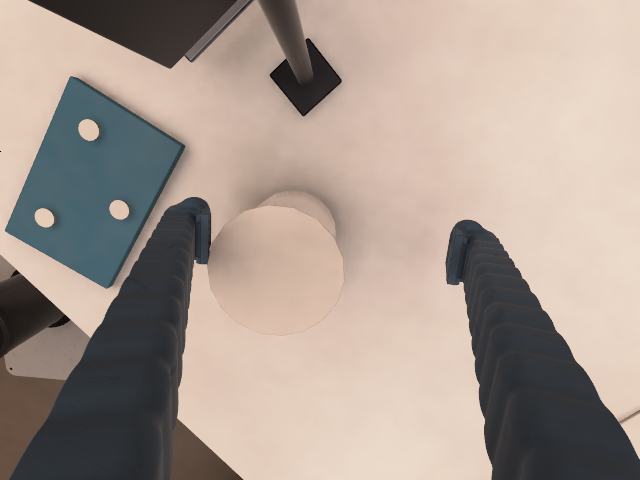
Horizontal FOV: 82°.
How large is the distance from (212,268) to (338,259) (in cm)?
9.0

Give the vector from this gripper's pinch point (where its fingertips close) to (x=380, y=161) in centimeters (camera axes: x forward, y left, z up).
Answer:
(6.5, -5.3, 7.6)

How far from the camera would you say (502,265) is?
0.657 ft

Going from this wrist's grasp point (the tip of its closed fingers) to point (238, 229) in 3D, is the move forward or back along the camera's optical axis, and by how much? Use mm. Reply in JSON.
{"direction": "back", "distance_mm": 48}

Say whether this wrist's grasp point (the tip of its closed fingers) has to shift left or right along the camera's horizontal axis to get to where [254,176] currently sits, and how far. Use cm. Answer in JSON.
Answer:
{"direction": "left", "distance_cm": 7.5}

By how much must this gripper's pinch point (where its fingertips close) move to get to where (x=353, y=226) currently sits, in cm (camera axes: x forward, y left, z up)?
(8.2, -2.7, 1.1)

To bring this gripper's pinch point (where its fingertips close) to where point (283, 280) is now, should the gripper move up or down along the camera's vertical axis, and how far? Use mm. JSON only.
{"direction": "down", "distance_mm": 32}

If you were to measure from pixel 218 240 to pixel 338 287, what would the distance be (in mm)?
91

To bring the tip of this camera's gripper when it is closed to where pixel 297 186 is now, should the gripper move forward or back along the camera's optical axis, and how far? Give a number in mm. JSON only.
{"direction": "forward", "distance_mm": 73}

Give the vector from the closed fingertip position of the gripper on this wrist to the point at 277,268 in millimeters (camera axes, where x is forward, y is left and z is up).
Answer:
(-42, 38, -23)

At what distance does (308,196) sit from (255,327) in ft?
0.467

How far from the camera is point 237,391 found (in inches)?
17.25

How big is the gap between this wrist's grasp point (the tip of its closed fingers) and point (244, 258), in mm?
77

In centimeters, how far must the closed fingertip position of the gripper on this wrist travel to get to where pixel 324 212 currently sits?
4.2

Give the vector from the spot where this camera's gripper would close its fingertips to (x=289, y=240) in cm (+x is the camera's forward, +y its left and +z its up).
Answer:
(-4.7, 2.9, -0.3)

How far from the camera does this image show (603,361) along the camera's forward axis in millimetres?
415

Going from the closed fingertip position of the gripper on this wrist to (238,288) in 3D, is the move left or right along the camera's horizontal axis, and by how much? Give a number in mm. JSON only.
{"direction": "left", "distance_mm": 67}

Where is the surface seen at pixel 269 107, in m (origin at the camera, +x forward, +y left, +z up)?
(0.358, 0.049, 0.129)

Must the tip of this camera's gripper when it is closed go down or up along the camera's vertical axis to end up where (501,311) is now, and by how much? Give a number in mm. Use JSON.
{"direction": "down", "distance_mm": 30}

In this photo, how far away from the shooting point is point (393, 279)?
1.305 ft
